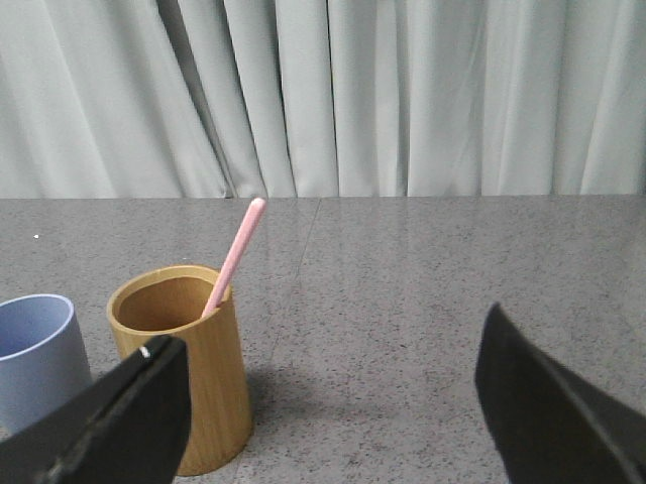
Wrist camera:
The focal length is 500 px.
Which side of the image has the blue cup in it, right or left?
(A) left
(B) right
A
For the slowest grab of the blue cup, should the gripper parked at the right or left edge of the picture be used?
(A) left
(B) right
B
For someone looking through this camera's viewfinder, is the bamboo holder near column 163, row 301 on their left or right?
(A) right
(B) left
B
Of two statements, 'the bamboo holder near column 163, row 301 is left of the centre' and 'the bamboo holder near column 163, row 301 is right of the centre', which is false, the second or the first?
(A) the second
(B) the first
A
